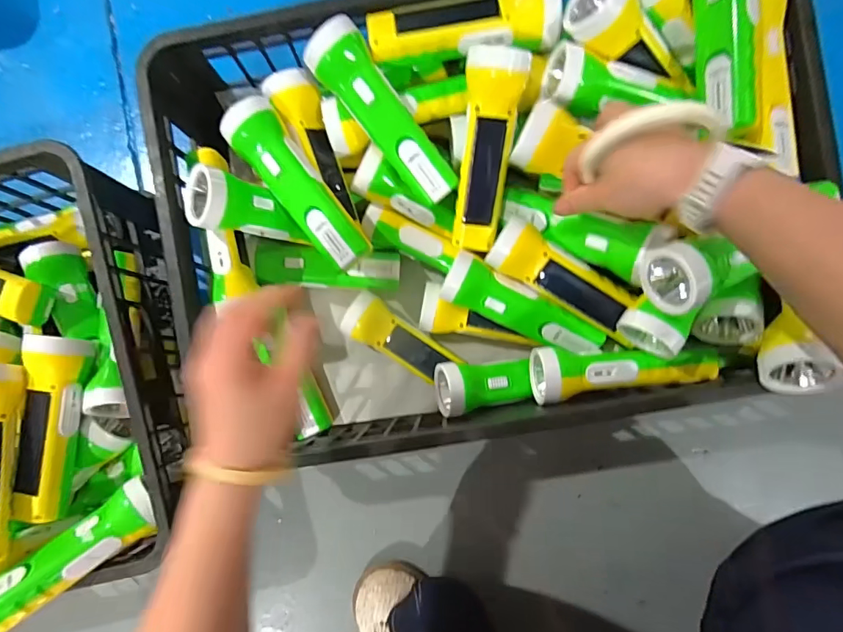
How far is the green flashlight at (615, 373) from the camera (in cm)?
44.2
